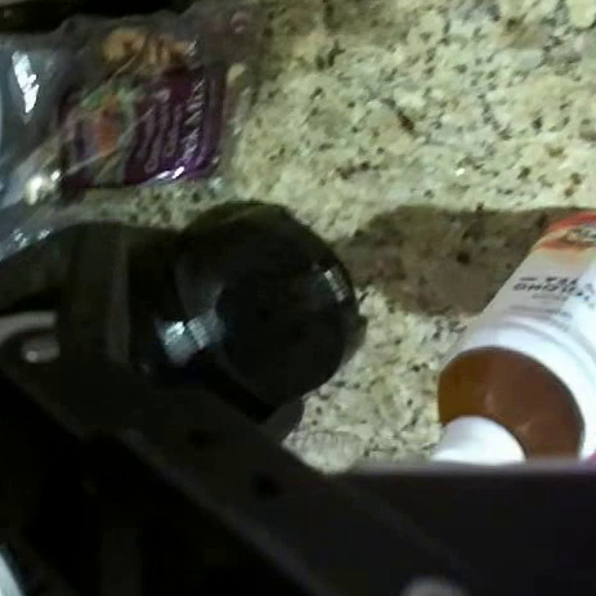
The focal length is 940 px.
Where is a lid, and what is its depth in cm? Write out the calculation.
Pixel: (476, 442)
Edge pixels: (439, 440), (518, 440)
Size in the image = 518 − 439 = 79 px
Physical size ≈ 2.8 cm
Distance from the camera = focal length × physical size / size in the image = 940 × 2.8 / 79 = 33.3 cm
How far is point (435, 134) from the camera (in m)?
0.54
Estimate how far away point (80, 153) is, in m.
0.53
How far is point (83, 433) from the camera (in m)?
0.10
